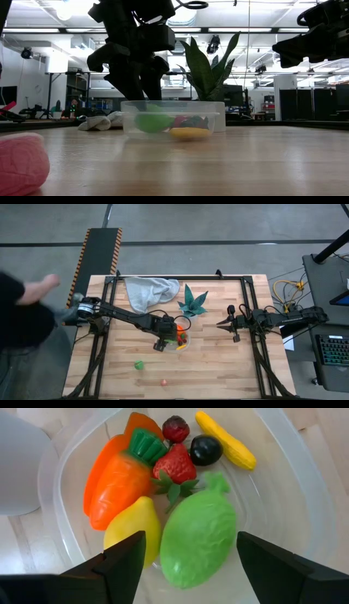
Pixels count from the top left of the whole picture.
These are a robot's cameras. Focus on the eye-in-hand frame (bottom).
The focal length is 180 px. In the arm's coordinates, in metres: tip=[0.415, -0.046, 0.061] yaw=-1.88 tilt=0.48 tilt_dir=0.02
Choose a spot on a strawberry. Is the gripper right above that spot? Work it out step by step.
Strawberry: at (175, 468)
Spot straight below the gripper: (195, 535)
Error right in the image ≈ -0.018 m
Error up in the image ≈ 0.060 m
Image right, in the arm's axes = (cos(yaw), sin(yaw)) = (cos(-1.88), sin(-1.88)) = (-0.304, -0.953)
Image up, in the arm's axes = (-sin(yaw), cos(yaw)) = (0.953, -0.304)
Move = error right * image right + error up * image up = -0.018 * (-0.304, -0.953) + 0.060 * (0.953, -0.304) = (0.063, -0.001) m
Target = tip + move = (0.415, -0.046) + (0.063, -0.001) = (0.478, -0.047) m
Distance to move = sqrt(0.063^2 + (-0.001)^2) = 0.063 m
Lined up (within 0.02 m)? 0.063 >= 0.02, so no
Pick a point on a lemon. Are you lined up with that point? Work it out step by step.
Lemon: at (131, 528)
Spot straight below the gripper: (195, 535)
Error right in the image ≈ -0.052 m
Error up in the image ≈ 0.006 m
Image right, in the arm's axes = (cos(yaw), sin(yaw)) = (cos(-1.88), sin(-1.88)) = (-0.304, -0.953)
Image up, in the arm's axes = (-sin(yaw), cos(yaw)) = (0.953, -0.304)
Move = error right * image right + error up * image up = -0.052 * (-0.304, -0.953) + 0.006 * (0.953, -0.304) = (0.022, 0.048) m
Target = tip + move = (0.415, -0.046) + (0.022, 0.048) = (0.437, 0.002) m
Distance to move = sqrt(0.022^2 + 0.048^2) = 0.053 m
Lined up (within 0.02 m)? 0.053 >= 0.02, so no
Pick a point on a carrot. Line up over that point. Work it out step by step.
Carrot: at (118, 484)
Spot straight below the gripper: (195, 535)
Error right in the image ≈ -0.066 m
Error up in the image ≈ 0.044 m
Image right, in the arm's axes = (cos(yaw), sin(yaw)) = (cos(-1.88), sin(-1.88)) = (-0.304, -0.953)
Image up, in the arm's axes = (-sin(yaw), cos(yaw)) = (0.953, -0.304)
Move = error right * image right + error up * image up = -0.066 * (-0.304, -0.953) + 0.044 * (0.953, -0.304) = (0.062, 0.050) m
Target = tip + move = (0.415, -0.046) + (0.062, 0.050) = (0.477, 0.004) m
Distance to move = sqrt(0.062^2 + 0.050^2) = 0.080 m
Lined up before moving (within 0.02 m)? 0.080 >= 0.02, so no
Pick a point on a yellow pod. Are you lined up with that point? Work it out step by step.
Yellow pod: at (226, 441)
Spot straight below the gripper: (195, 535)
Error right in the image ≈ 0.028 m
Error up in the image ≈ 0.087 m
Image right, in the arm's axes = (cos(yaw), sin(yaw)) = (cos(-1.88), sin(-1.88)) = (-0.304, -0.953)
Image up, in the arm's axes = (-sin(yaw), cos(yaw)) = (0.953, -0.304)
Move = error right * image right + error up * image up = 0.028 * (-0.304, -0.953) + 0.087 * (0.953, -0.304) = (0.074, -0.053) m
Target = tip + move = (0.415, -0.046) + (0.074, -0.053) = (0.489, -0.099) m
Distance to move = sqrt(0.074^2 + (-0.053)^2) = 0.091 m
Lined up (within 0.02 m)? 0.091 >= 0.02, so no
